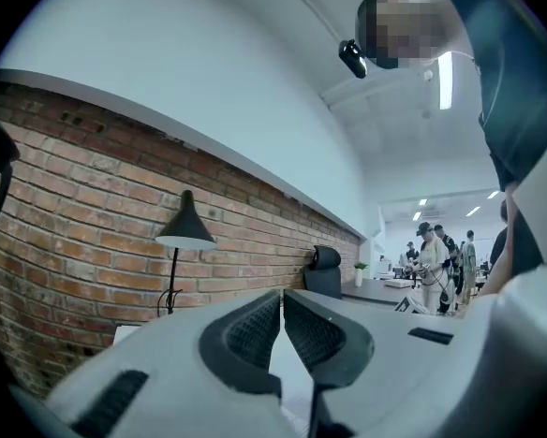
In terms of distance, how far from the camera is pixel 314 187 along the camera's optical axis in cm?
91.6

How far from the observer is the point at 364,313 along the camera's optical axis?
0.204 feet

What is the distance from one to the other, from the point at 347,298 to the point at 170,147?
61.64 inches

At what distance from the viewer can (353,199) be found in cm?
166.0

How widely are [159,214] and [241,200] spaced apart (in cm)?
35.9

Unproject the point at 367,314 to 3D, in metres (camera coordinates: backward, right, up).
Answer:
(-0.061, 0.052, -0.054)

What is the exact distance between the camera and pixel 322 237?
48.88 inches

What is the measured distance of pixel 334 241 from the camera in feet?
4.715

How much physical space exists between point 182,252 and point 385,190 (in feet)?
9.933

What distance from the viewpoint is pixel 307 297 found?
0.090m

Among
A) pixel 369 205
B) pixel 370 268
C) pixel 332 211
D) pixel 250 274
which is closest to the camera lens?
pixel 250 274

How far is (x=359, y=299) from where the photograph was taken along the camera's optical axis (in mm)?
985

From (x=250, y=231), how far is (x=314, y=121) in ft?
3.576

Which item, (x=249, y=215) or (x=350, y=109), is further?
(x=350, y=109)

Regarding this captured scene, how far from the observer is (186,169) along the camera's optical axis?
50.3 centimetres

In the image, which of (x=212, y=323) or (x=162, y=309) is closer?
(x=212, y=323)

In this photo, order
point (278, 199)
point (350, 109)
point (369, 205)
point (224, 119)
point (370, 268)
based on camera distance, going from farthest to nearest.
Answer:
point (369, 205)
point (370, 268)
point (350, 109)
point (278, 199)
point (224, 119)

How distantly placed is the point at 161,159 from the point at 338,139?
5.839 feet

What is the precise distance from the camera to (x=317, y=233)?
1187 mm

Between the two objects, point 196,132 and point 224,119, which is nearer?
point 196,132

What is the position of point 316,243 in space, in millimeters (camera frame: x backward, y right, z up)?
(-1149, 359, -210)

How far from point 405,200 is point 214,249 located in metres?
2.955

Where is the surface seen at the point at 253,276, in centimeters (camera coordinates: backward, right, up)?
(-68.0, -10.3, -29.1)
